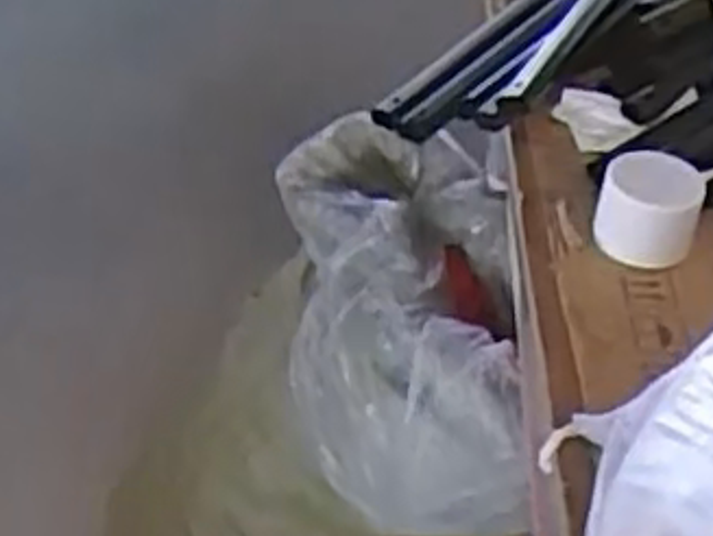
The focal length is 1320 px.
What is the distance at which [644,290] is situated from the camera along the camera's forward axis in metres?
0.861

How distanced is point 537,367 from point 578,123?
0.232 m

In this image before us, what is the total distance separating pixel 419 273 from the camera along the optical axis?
4.118ft

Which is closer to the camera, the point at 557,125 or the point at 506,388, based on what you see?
the point at 557,125

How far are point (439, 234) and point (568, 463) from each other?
652mm

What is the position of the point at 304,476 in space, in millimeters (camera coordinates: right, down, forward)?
(-51, 202, 1280)

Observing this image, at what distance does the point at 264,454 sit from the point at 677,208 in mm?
635

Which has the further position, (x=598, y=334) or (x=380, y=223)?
(x=380, y=223)

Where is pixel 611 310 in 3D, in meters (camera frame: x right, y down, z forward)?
(0.164, 0.027, 0.842)

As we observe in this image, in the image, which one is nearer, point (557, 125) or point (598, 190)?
point (598, 190)

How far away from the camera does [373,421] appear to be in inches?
47.95

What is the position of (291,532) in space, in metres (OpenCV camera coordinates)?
(-0.064, 0.260, 1.294)

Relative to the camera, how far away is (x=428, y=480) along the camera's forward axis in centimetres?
119.0

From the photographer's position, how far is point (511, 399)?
1138mm

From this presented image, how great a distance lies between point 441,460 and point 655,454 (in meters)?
0.636

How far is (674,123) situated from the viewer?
966 mm

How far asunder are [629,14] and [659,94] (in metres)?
0.096

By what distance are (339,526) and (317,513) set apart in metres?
0.025

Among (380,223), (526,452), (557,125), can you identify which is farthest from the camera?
(380,223)

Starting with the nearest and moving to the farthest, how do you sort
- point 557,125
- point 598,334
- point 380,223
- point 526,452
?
1. point 598,334
2. point 557,125
3. point 526,452
4. point 380,223

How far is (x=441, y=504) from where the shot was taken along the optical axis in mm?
1194

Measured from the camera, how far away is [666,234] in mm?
838

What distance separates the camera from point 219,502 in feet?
4.429
